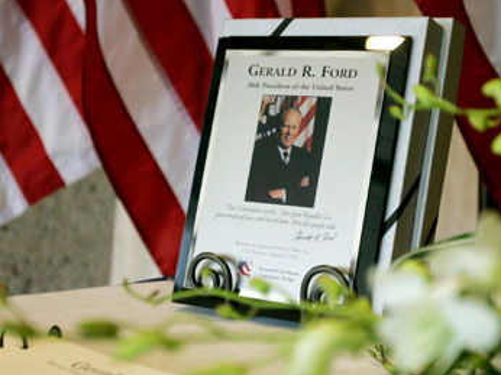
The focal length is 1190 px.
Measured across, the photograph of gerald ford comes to 6.5 cm.
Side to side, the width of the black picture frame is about 19.1 cm.
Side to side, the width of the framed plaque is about 18.5 cm.
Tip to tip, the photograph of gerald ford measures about 10.6 cm.
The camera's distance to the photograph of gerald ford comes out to 114.4 cm.
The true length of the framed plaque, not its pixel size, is 26.4 cm.
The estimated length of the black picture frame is 29.3 cm.
